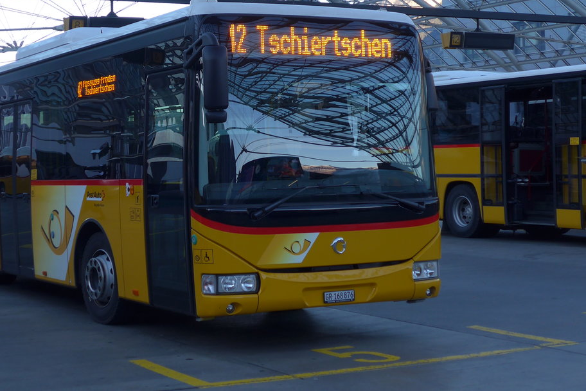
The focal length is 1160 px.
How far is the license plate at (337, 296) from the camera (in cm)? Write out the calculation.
Opposite edges: (323, 298), (355, 295)
Physical span ≈ 27.2 cm
Apparent span = √((355 - 323)² + (298 - 295)²) = 32 px
Distance from the camera = focal length × physical span / apparent span = 1160 × 27.2 / 32 = 986.0 cm
